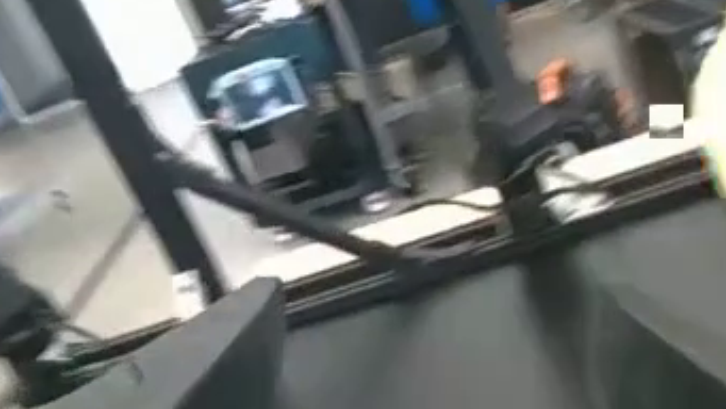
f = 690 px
Looking at this photo, would you say point (248, 33) is nearer to the camera than point (73, 239)?
yep
Depth of point (641, 103) from the viewer (meters)? Digits only.
2.41
Estimate how far point (73, 239) lies from point (79, 197) in the physical scene. In meters, please. Digits only.
0.74
Verify: point (79, 197) has smaller depth from the camera than point (26, 407).
nope
how far away is point (446, 248) from the camera in this shot
In meters, please. Digits only.
0.79
Give an estimate of the distance between point (226, 113) and point (641, 103). In meters, please. Digits only.
1.58
Tell me the distance from the viewpoint to point (226, 113). In meters, please. Digits only.
2.79
